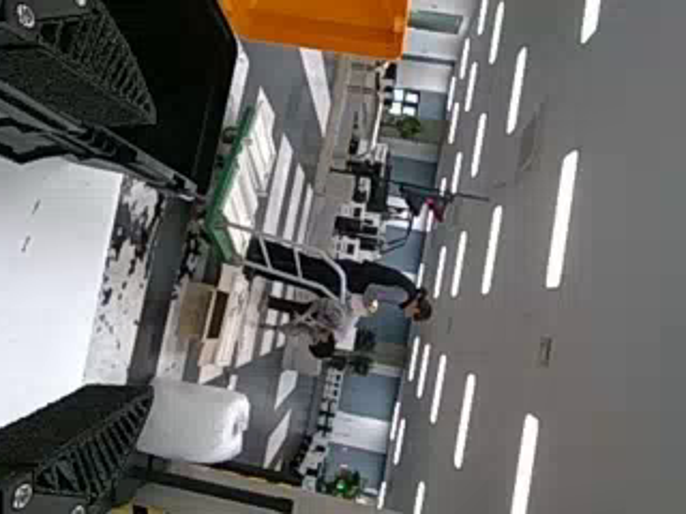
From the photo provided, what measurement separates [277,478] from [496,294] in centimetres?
430.7

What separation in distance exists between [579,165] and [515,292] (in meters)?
1.686

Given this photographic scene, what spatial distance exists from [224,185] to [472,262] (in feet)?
20.172

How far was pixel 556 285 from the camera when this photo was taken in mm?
4266

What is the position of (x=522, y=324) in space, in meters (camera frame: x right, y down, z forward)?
(1.896, 0.718, 5.002)

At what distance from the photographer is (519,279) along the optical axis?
212.22 inches

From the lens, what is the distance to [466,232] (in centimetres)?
881.8

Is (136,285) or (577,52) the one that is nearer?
(136,285)

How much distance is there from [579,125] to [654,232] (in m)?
1.938

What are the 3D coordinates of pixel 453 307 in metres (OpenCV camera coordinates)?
(2.080, 0.955, 8.887)

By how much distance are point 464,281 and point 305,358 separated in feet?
10.774

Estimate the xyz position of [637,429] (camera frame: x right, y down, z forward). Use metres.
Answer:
(1.682, 0.988, 2.702)

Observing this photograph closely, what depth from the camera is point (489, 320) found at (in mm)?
6272

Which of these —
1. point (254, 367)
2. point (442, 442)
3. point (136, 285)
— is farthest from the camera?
point (442, 442)

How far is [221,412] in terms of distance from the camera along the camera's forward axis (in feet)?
7.855

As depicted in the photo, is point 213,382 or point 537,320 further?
point 537,320

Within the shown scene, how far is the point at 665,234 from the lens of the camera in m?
2.816

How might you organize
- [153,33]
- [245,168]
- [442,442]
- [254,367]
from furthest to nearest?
1. [442,442]
2. [254,367]
3. [245,168]
4. [153,33]

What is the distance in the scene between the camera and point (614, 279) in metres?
3.301

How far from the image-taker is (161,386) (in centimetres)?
245.7

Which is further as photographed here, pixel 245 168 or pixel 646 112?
pixel 646 112

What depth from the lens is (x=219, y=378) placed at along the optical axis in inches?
153.41

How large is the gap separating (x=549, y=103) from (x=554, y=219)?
1684 mm
